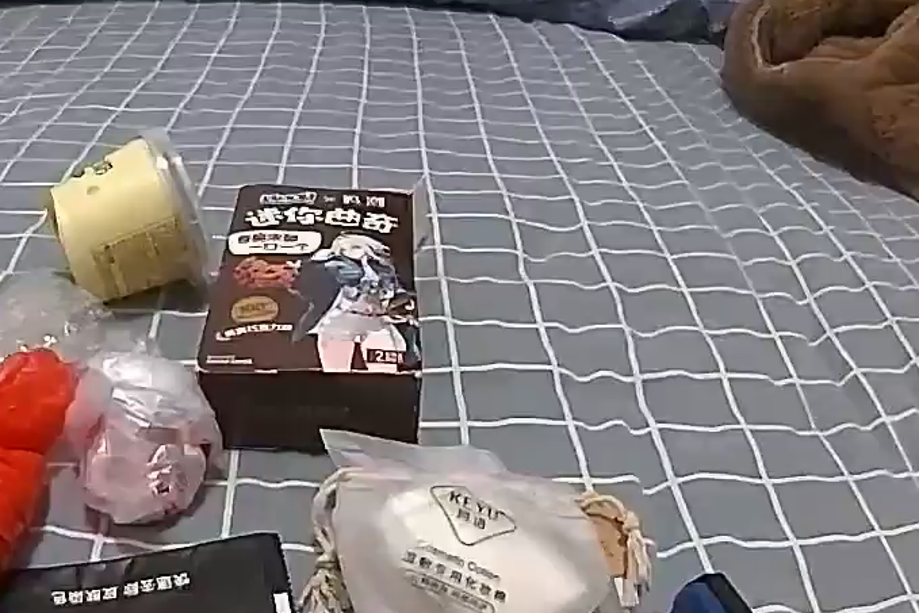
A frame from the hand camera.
Operator: which direction in depth does the brown garment near column 872, row 52 travel to get to the dark box near column 307, row 338: farther from the camera or closer to it?
Robot: closer
Operator: From the camera's view, does the dark box near column 307, row 338 sit to the right or to the left of the brown garment near column 872, row 52?
Robot: left
Operator: To head to the brown garment near column 872, row 52, should the dark box near column 307, row 338 move down or up in the image?
Robot: up
